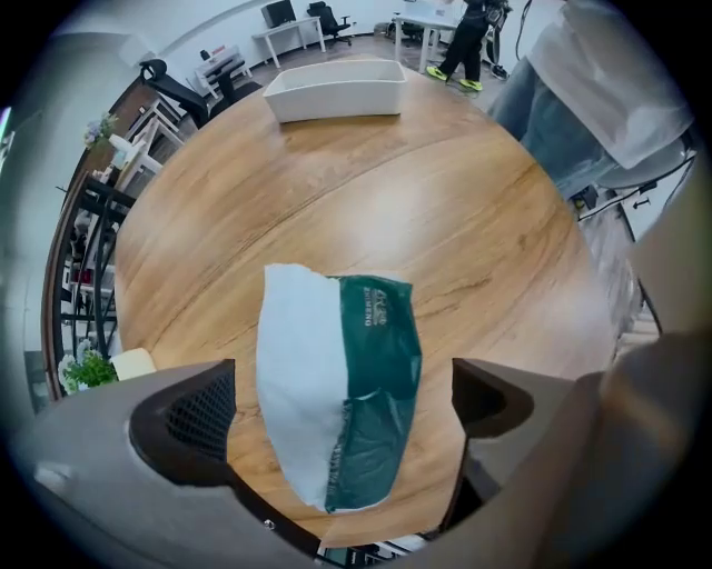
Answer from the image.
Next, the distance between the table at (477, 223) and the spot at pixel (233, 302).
33.9 cm.
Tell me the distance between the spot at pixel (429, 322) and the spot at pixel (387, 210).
14.2 cm.
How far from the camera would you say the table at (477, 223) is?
18.5 cm.
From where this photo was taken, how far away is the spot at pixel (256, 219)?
20.7 cm.
